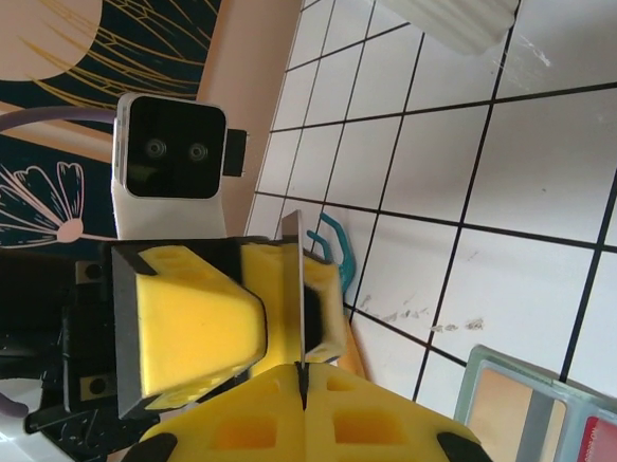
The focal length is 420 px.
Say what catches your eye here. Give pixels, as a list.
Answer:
- credit card (293, 241)

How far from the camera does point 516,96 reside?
315 mm

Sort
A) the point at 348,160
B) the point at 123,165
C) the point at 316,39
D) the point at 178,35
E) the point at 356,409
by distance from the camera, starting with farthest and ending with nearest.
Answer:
the point at 178,35 > the point at 316,39 > the point at 348,160 > the point at 123,165 > the point at 356,409

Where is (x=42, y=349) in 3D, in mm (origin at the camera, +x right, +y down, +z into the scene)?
(-138, 62, 211)

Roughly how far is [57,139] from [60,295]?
1.558ft

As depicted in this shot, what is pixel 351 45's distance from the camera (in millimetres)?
526

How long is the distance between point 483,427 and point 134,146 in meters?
0.275

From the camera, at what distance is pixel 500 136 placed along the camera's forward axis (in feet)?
1.048

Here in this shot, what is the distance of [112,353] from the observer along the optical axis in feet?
0.546

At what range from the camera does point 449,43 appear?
13.62 inches

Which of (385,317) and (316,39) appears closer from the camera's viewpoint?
(385,317)

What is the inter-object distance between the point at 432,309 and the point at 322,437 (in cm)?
29.7

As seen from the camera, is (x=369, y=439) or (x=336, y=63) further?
(x=336, y=63)

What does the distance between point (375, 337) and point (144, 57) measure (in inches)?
21.28

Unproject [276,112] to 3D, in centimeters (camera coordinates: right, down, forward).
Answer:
(-5.1, -18.9, 66.8)

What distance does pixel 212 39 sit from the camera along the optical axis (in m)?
0.678

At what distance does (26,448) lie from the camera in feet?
0.817

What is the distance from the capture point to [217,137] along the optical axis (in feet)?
0.613
